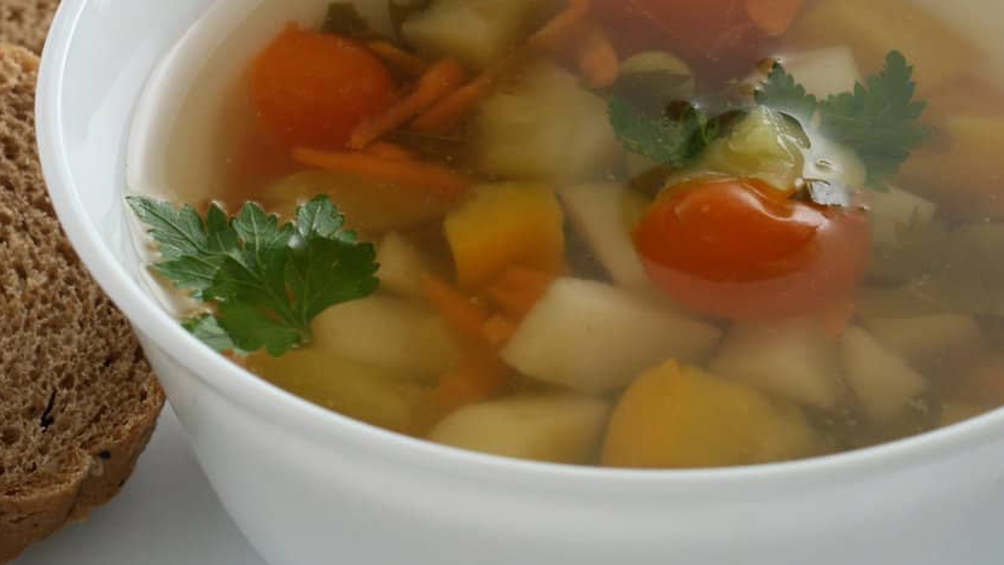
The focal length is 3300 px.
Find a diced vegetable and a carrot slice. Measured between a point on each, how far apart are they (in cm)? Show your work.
Diced vegetable: at (602, 337), depth ≈ 37.9 cm
Carrot slice: at (385, 169), depth ≈ 40.5 cm
Offset across the image ≈ 3.1 cm
Depth offset = 40.5 - 37.9 = 2.6 cm
Straight-line distance = √(offset across the image² + depth offset²) = √(3.1² + 2.6²) = 4.0 cm
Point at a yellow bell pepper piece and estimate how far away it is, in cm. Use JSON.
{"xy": [506, 231], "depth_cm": 39.4}
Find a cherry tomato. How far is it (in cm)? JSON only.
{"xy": [751, 250], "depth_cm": 38.8}
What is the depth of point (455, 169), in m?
0.41
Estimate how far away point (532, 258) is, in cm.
39.2
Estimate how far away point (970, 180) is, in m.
0.40
